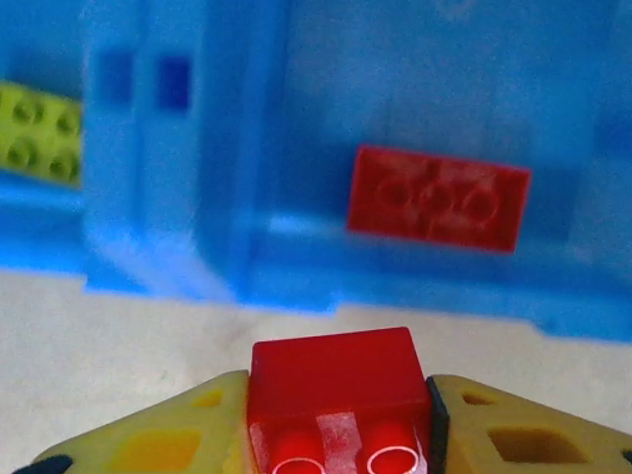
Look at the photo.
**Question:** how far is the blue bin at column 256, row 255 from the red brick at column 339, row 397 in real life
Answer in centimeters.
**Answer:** Close to 8.7 centimeters.

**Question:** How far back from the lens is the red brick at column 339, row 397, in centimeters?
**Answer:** Around 8.4 centimeters.

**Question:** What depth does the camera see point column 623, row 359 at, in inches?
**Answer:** 8.6 inches from the camera.

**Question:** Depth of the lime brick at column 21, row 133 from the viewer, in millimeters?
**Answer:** Its depth is about 182 millimeters.

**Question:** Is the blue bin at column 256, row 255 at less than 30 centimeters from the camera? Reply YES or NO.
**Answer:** YES.

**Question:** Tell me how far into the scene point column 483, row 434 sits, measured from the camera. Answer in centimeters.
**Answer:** It's 6.8 centimeters away.

